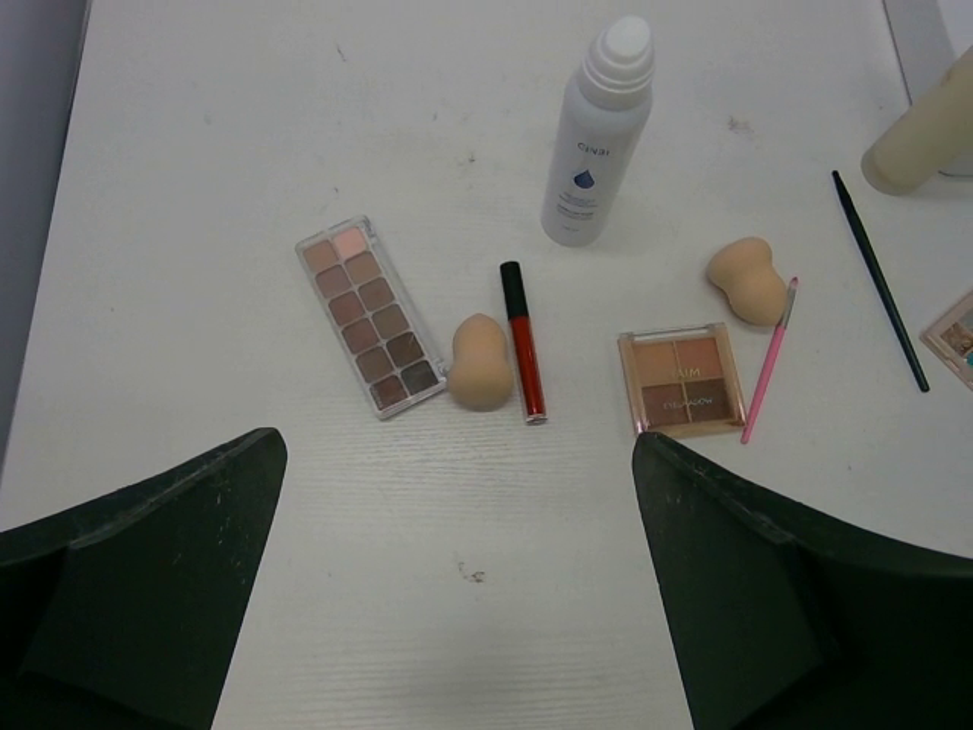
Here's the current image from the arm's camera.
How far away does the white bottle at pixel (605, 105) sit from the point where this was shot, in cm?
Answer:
26.7 cm
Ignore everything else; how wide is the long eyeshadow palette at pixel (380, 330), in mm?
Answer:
51 mm
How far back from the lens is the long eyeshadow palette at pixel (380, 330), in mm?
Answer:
372 mm
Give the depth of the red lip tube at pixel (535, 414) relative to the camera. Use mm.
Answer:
352 mm
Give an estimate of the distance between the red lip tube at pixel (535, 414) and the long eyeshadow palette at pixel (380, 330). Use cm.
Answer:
11.0 cm
